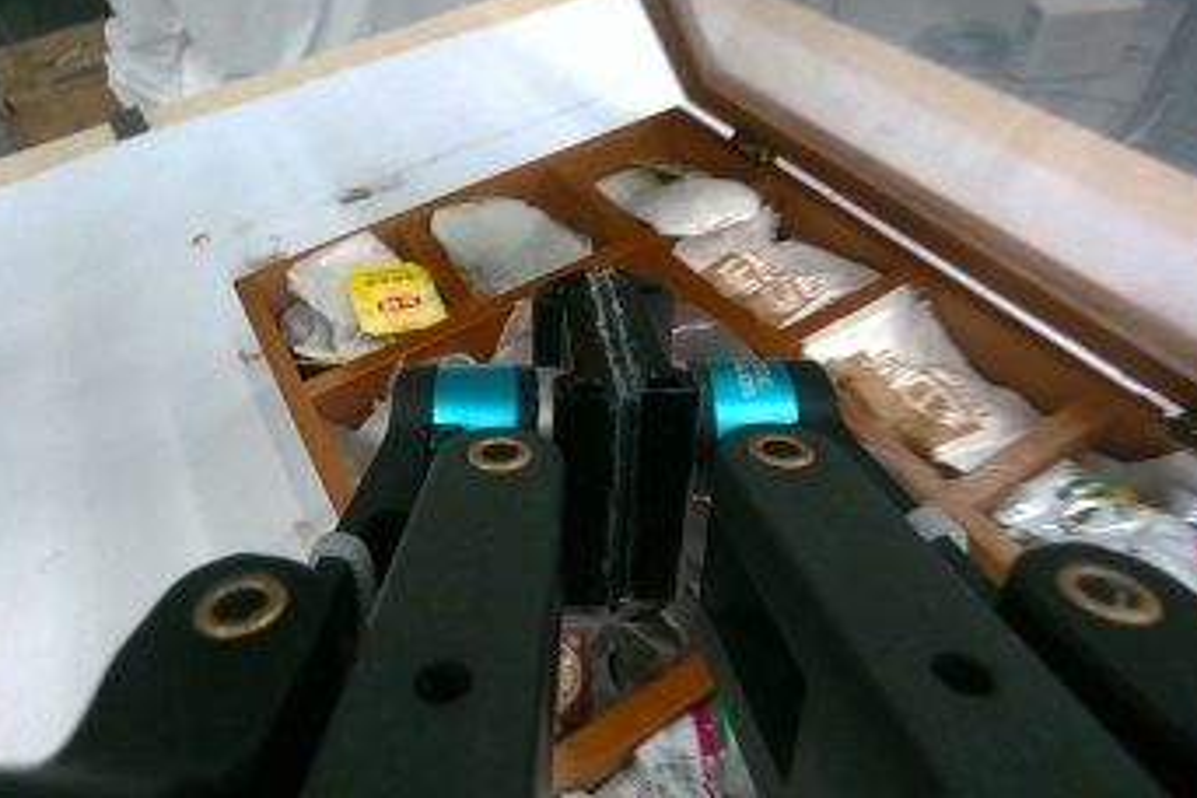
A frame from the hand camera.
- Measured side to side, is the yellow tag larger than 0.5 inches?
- yes
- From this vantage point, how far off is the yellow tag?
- roughly 9.9 inches
